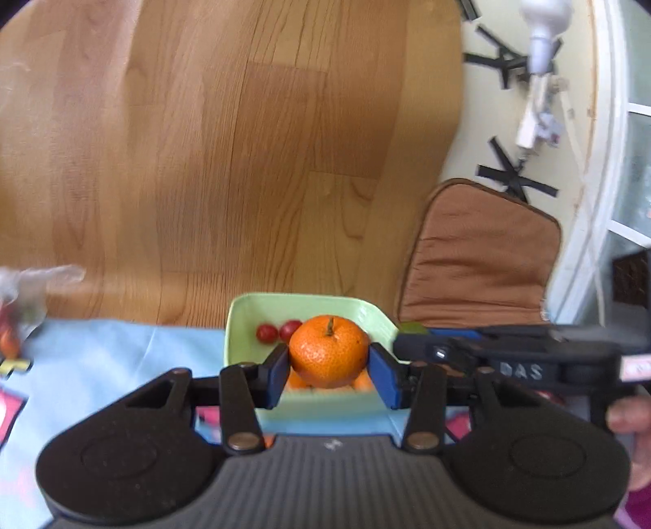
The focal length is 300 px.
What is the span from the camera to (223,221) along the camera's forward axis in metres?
0.34

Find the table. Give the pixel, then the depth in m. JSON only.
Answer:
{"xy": [244, 163], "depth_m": 0.307}

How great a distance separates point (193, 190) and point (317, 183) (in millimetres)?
145

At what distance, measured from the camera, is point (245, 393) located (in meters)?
0.08

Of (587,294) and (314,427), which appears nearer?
(314,427)

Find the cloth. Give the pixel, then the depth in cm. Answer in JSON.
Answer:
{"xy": [122, 358], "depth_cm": 24.8}

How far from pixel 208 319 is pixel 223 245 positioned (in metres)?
0.10

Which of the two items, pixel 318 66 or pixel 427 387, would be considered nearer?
pixel 427 387

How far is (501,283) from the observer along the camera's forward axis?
471 mm

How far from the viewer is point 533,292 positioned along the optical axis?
51.3 cm

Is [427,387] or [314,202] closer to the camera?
[427,387]

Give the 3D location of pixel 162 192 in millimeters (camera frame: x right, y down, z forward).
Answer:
(-197, -101, 299)

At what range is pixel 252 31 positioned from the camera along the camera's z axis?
238mm

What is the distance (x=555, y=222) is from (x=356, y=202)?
419 millimetres

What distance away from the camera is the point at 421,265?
0.42 meters

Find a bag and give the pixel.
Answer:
(29, 293)

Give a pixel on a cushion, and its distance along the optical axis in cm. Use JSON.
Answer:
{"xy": [480, 252], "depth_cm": 43.0}

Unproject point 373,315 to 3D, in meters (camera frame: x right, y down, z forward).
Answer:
(0.047, 0.042, 0.353)

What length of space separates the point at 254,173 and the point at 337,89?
13.2cm

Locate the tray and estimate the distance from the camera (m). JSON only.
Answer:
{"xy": [244, 322], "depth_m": 0.316}

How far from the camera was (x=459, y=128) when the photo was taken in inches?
14.13

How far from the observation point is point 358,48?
0.886ft
